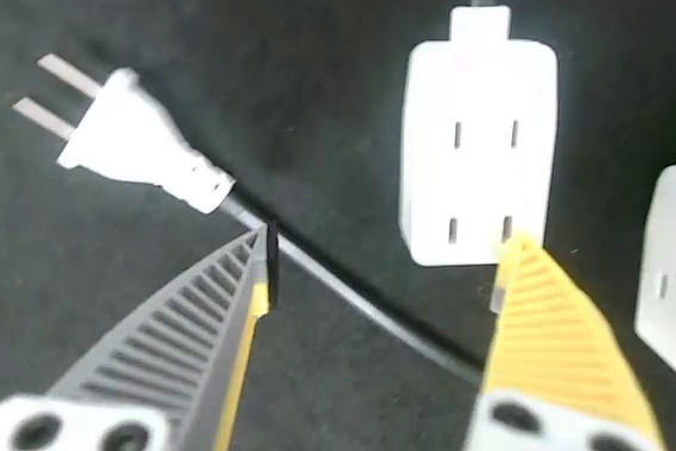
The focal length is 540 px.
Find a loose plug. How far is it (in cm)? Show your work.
Position in the image: (125, 139)
Opposite edges: (112, 178), (142, 87)
Size in pixels = sqrt((142 - 112)^2 + (178 - 87)^2) = 96 px
Real size ≈ 2.3 cm
Distance = focal length * real size / size in pixels = 540 * 2.3 / 96 = 12.9 cm
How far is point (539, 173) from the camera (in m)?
0.112
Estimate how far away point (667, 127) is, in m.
0.127
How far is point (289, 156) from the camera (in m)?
0.134
